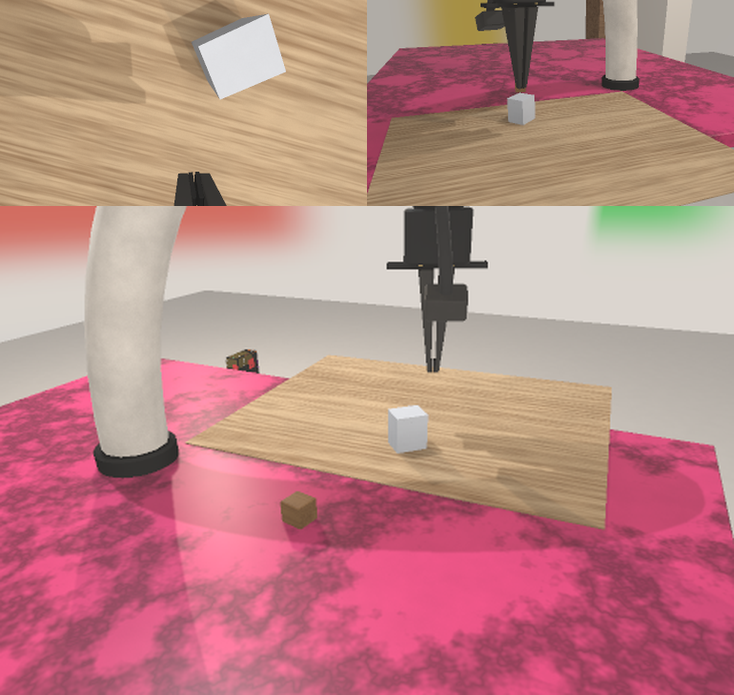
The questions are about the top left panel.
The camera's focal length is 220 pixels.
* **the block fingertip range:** 6.6 cm
